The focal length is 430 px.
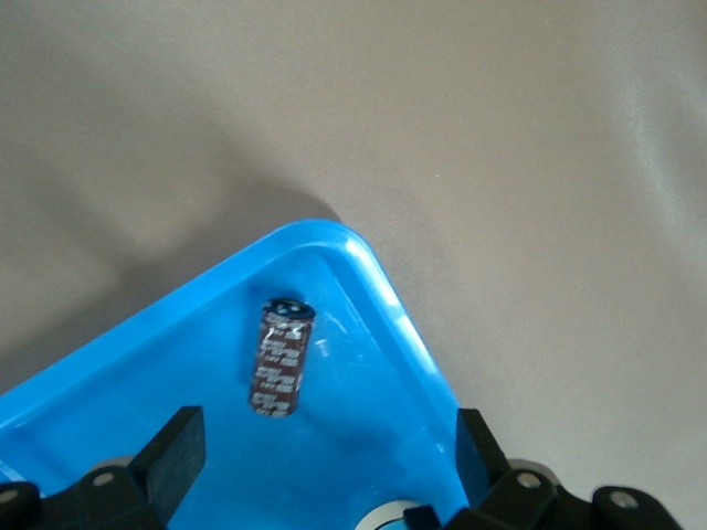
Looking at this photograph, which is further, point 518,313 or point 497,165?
point 518,313

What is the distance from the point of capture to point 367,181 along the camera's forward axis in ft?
0.788

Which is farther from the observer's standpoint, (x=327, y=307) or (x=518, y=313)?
(x=518, y=313)

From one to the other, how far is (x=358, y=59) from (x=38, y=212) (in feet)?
0.578

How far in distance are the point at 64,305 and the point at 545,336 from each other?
0.298 meters

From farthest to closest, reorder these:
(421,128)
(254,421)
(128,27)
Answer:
(254,421) > (421,128) > (128,27)

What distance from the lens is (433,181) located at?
249 mm

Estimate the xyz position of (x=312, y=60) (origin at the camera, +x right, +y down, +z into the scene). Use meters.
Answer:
(-0.023, -0.106, 0.215)

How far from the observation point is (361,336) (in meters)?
0.267

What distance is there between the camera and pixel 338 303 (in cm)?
25.6

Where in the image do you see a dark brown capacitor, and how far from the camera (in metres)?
(280, 359), 0.228 metres

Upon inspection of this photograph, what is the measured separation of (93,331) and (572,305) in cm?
30.2

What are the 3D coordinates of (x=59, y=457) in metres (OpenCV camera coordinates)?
(-0.170, 0.107, 0.242)

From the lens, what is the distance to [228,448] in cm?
26.8

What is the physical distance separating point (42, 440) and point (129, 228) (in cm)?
13.2

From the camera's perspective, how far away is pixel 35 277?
21.4cm

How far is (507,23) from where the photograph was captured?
0.764 ft

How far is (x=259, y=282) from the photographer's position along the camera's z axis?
0.241 metres
